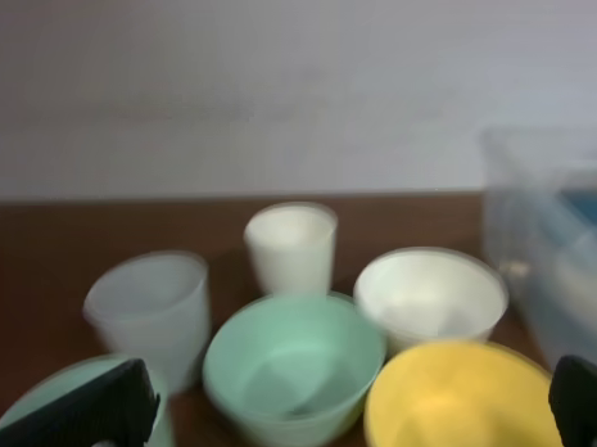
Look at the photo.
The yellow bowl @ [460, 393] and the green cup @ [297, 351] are 13.0 cm apart.
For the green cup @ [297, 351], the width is 11.4 cm.
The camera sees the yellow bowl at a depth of 29.3 cm.
